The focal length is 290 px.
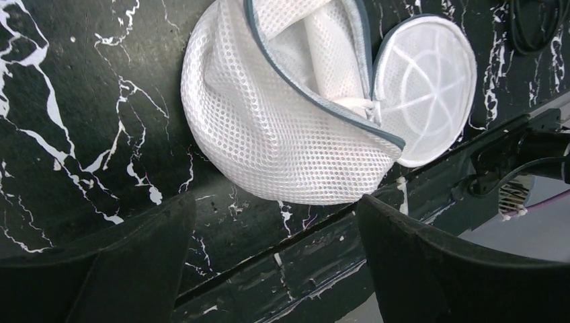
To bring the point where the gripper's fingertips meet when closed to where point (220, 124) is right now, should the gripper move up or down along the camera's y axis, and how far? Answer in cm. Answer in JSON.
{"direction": "up", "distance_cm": 4.4}

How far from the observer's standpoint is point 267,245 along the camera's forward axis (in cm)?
27.5

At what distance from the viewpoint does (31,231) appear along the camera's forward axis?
0.637 feet

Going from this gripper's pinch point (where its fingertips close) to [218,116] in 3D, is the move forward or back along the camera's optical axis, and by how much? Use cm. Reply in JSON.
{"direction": "forward", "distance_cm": 4.3}

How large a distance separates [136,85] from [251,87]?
89 millimetres

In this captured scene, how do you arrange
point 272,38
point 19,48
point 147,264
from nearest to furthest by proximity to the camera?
point 147,264
point 19,48
point 272,38

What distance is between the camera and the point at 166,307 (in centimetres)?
11.1

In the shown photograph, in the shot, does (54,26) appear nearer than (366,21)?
Yes

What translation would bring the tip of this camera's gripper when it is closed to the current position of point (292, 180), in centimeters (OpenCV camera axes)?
(1.1, -0.6, 6.1)

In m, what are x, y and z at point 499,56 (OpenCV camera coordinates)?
(0.281, -0.138, 0.367)

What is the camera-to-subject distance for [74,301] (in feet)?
0.205

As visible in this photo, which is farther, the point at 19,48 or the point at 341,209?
the point at 341,209

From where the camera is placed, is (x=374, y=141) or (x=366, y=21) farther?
(x=366, y=21)

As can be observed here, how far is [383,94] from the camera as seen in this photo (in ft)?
0.928

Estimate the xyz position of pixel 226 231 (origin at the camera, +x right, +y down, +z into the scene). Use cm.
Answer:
(-4.6, 5.9, 25.4)

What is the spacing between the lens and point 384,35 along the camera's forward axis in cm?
28.7

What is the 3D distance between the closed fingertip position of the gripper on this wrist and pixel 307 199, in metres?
0.078

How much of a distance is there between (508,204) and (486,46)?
24.3cm

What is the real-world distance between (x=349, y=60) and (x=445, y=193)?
237 millimetres

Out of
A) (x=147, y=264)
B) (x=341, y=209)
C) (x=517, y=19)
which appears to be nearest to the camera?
(x=147, y=264)

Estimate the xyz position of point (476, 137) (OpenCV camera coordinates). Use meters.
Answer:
(0.260, -0.035, 0.380)

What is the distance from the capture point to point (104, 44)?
0.630 ft

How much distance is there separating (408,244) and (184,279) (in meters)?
0.210

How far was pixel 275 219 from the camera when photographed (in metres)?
0.273

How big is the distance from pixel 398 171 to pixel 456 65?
0.133m

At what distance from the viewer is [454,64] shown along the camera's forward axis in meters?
0.318
